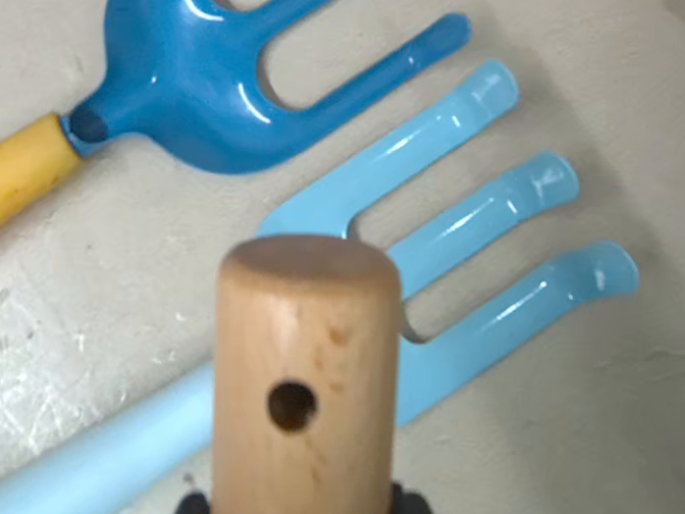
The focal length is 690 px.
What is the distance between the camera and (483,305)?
0.203 m

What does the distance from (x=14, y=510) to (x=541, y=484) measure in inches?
5.59

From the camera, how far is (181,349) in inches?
8.01

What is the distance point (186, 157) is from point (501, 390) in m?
0.110

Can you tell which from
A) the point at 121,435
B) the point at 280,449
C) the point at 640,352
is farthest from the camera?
the point at 640,352

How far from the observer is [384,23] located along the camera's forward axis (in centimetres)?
20.5

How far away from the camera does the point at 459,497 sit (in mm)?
204

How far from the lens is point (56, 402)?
20.2 centimetres

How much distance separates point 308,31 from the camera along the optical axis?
0.204 metres

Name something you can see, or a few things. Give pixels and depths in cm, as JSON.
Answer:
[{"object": "hand rake", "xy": [302, 359], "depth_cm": 7.2}]

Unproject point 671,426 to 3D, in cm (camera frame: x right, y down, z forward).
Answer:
(9.1, 4.2, 20.5)

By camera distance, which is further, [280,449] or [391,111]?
[391,111]

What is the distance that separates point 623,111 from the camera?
0.206 m

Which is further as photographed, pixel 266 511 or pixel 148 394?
pixel 148 394

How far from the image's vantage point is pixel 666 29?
207mm

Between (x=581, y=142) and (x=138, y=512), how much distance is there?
16.3cm

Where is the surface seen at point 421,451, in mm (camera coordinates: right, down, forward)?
(21, 49, 204)

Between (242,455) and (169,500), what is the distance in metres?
0.140
